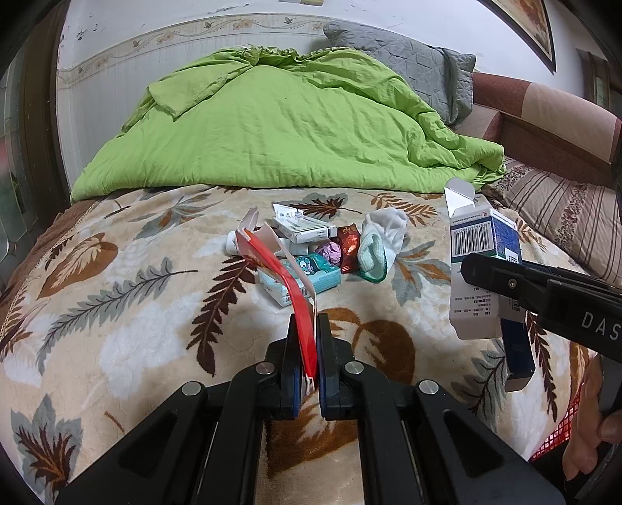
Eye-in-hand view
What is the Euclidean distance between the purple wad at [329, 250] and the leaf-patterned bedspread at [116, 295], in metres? about 0.264 m
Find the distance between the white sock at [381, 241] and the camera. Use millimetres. about 270 mm
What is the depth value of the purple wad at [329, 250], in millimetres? about 278 mm
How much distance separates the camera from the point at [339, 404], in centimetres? about 6.7 cm
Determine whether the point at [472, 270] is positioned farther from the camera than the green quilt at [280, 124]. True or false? false
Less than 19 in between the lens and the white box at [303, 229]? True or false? true
